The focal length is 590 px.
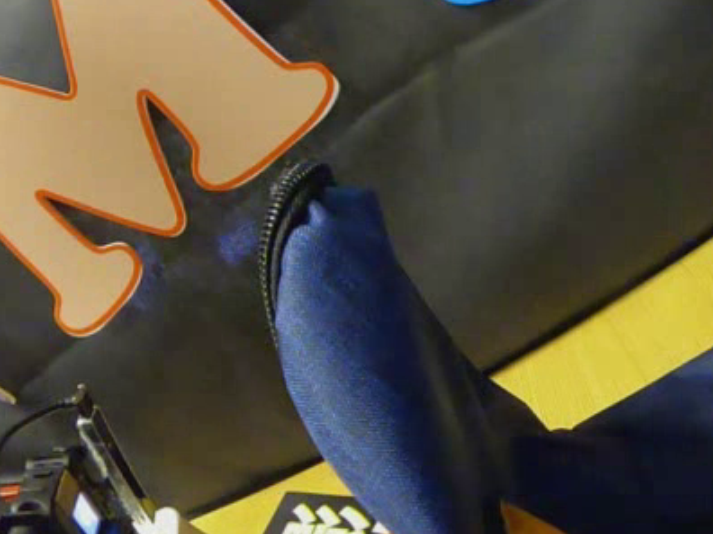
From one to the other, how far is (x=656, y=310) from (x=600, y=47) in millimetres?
242

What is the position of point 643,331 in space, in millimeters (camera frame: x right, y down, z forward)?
(223, 59, 406)

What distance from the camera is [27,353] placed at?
1.782 feet

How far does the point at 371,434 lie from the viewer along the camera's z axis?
0.317 feet

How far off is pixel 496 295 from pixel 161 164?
308 mm

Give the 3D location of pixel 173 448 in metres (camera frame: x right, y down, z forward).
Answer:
(-0.216, 0.228, 0.600)

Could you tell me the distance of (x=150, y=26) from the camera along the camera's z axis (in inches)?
16.04

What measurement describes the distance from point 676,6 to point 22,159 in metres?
0.566

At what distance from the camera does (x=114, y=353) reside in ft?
1.762

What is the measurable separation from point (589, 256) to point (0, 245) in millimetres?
549

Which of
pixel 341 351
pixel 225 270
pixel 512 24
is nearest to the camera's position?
pixel 341 351

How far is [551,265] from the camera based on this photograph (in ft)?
1.500

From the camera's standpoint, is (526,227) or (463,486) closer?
(463,486)

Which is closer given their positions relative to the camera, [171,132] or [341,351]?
[341,351]

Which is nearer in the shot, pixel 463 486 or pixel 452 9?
pixel 463 486

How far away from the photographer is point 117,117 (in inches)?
17.18

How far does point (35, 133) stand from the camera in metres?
0.441

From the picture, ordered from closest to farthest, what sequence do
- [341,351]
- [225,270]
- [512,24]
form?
[341,351]
[512,24]
[225,270]

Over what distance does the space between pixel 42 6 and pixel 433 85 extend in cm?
35.4

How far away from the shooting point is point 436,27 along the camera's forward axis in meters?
0.386

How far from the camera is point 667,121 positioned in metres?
0.389

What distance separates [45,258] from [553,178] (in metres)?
0.462

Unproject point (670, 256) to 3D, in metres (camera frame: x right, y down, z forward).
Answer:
(0.272, -0.011, 0.445)
